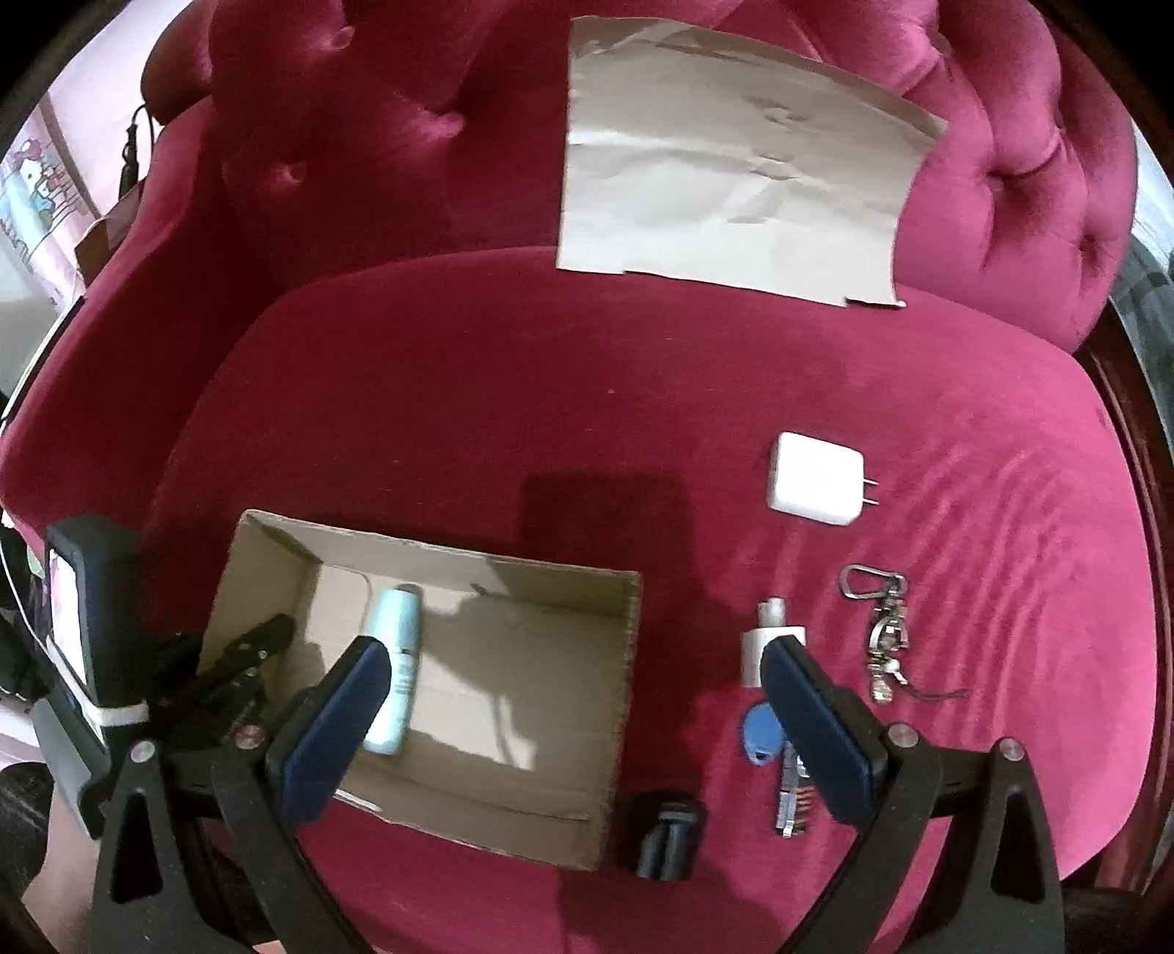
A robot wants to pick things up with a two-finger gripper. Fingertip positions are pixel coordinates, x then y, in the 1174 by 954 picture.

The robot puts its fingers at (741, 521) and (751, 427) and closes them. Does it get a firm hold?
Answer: No

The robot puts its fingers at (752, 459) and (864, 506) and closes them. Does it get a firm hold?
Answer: Yes

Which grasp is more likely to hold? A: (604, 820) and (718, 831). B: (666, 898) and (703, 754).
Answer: B

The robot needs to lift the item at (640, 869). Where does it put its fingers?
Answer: [[665, 894], [679, 755]]

